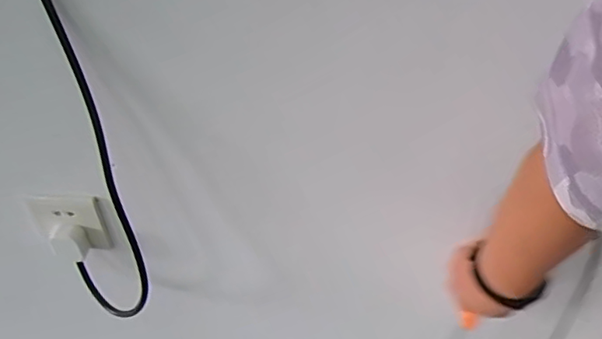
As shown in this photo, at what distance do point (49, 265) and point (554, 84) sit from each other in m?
0.705

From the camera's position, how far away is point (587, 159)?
303mm

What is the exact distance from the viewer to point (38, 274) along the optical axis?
806mm

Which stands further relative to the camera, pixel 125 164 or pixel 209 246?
pixel 209 246

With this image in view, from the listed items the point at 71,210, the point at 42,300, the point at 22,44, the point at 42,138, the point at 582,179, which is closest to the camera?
the point at 582,179

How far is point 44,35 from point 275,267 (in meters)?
0.393

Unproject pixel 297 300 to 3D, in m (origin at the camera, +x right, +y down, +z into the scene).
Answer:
(-0.005, 0.177, 0.771)

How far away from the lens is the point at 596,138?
29.0 centimetres

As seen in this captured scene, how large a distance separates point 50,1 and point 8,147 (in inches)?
6.85

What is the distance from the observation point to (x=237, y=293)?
77.2cm

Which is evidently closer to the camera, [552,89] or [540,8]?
[552,89]

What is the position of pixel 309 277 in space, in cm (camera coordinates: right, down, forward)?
(1.2, 14.5, 76.0)

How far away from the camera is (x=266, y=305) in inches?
30.62

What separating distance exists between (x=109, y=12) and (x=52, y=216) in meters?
0.291

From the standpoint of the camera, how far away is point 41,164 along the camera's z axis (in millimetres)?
640

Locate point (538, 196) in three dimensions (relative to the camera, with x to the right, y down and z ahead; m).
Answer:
(0.174, 0.020, 0.416)

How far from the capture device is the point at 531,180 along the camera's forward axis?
0.422 metres

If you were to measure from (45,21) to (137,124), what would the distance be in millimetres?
137

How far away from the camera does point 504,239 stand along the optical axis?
478 millimetres

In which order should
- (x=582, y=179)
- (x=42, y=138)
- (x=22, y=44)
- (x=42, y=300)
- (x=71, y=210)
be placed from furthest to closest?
(x=42, y=300) → (x=71, y=210) → (x=42, y=138) → (x=22, y=44) → (x=582, y=179)

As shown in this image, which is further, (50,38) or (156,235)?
(156,235)

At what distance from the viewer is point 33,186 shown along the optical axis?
25.87 inches

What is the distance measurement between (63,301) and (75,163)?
1.013ft
